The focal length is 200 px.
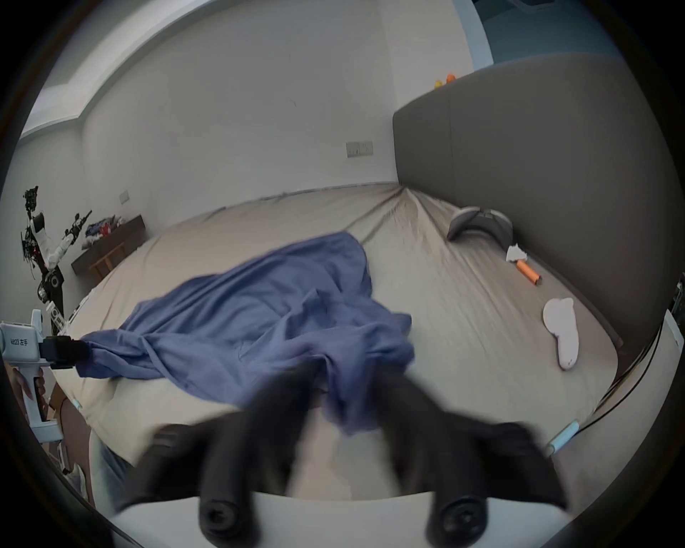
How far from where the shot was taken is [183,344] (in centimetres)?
22.3

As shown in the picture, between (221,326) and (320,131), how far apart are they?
1.313 meters

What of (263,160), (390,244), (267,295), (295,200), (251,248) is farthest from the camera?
(263,160)

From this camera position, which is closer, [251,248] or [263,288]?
[263,288]

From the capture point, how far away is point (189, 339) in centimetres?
24.1

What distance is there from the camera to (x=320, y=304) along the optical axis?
0.294m

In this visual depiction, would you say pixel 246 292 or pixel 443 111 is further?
pixel 443 111

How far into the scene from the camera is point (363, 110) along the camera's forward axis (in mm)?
1040

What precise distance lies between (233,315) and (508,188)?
2.206 feet

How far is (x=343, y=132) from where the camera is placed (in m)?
1.121

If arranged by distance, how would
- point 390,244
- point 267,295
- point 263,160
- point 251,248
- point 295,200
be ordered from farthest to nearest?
1. point 263,160
2. point 295,200
3. point 251,248
4. point 390,244
5. point 267,295

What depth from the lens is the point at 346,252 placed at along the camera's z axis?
16.15 inches

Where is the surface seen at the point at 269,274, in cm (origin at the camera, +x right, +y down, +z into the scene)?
(-14.9, 0.0, 39.4)

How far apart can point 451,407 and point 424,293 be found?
0.190 m

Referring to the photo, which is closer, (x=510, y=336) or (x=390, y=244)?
(x=510, y=336)

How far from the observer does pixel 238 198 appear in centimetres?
129.9

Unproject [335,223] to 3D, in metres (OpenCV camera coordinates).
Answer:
(-0.022, -0.166, 0.642)

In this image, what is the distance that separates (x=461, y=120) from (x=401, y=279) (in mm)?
574

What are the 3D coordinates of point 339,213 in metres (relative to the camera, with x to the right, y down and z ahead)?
(-0.012, -0.230, 0.737)

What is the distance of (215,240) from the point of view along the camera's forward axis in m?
0.708

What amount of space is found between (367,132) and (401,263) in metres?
1.175

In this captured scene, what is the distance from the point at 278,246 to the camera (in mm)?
552

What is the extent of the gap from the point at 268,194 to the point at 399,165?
3.025 feet
